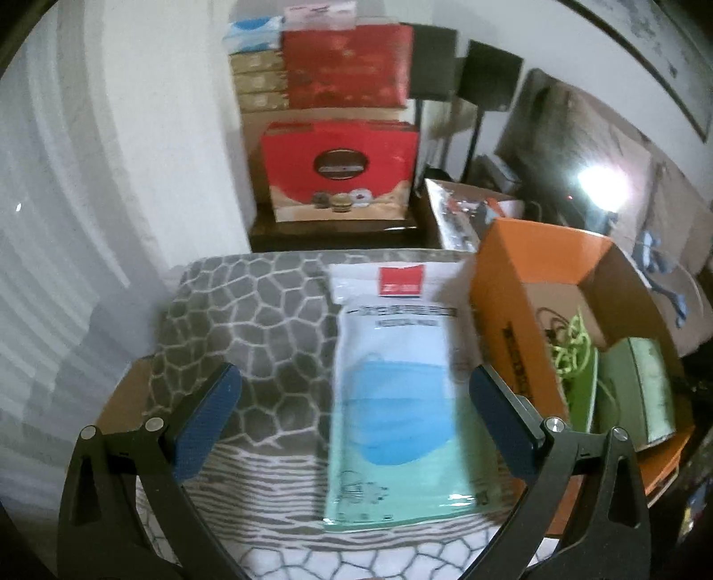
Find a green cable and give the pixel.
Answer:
[570, 348]

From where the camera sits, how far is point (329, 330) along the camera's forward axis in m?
0.272

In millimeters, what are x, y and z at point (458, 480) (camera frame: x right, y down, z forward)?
(82, 151, 166)

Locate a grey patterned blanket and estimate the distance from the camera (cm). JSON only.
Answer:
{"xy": [267, 321], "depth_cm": 27.6}

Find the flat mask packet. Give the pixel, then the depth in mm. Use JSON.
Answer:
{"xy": [392, 393], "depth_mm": 210}

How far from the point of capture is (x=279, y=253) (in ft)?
1.104

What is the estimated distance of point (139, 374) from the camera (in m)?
0.383

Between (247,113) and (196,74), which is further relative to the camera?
(247,113)

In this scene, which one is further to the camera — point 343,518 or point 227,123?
point 227,123

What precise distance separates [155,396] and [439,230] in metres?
0.592

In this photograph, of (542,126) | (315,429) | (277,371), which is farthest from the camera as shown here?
(542,126)

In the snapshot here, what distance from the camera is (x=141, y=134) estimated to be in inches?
7.98

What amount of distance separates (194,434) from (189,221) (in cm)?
41.4

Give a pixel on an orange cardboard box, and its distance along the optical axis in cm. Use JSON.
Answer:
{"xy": [512, 277], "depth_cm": 20.9}

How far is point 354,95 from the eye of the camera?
50.8 centimetres

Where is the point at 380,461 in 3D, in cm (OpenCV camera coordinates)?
(2.0, 13.0, 17.6)

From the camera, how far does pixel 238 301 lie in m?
0.291

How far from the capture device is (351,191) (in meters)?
0.609

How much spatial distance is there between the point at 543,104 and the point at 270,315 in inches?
44.04

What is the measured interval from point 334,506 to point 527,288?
0.330m

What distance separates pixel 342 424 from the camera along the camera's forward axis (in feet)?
0.653
